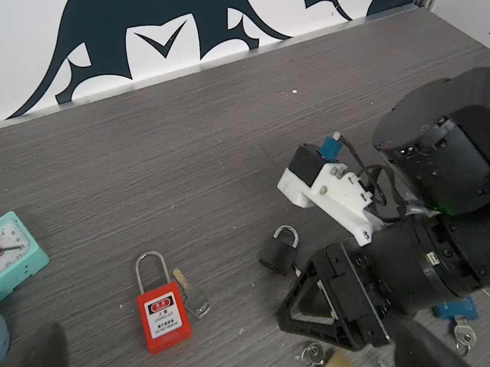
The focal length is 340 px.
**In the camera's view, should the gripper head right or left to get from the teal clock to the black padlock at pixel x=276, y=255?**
right

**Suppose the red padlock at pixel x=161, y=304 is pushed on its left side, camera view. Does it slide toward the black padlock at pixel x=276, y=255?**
yes

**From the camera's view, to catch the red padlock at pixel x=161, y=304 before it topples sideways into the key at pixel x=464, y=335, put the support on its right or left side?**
right

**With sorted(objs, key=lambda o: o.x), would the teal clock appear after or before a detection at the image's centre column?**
before

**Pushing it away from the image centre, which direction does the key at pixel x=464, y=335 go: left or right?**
right

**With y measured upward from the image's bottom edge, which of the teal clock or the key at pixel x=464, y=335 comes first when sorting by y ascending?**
the key

